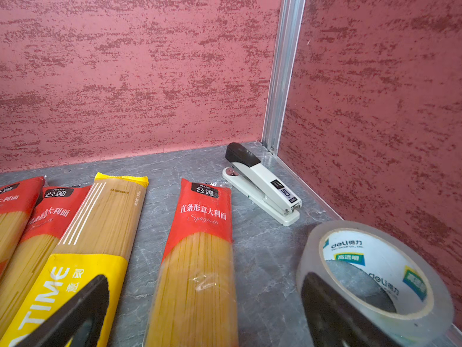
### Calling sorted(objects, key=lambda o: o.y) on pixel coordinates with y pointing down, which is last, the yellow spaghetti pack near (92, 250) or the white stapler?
The yellow spaghetti pack.

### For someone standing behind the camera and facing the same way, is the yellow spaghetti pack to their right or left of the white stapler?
Left.

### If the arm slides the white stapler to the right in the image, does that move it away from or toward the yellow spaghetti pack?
Away from.

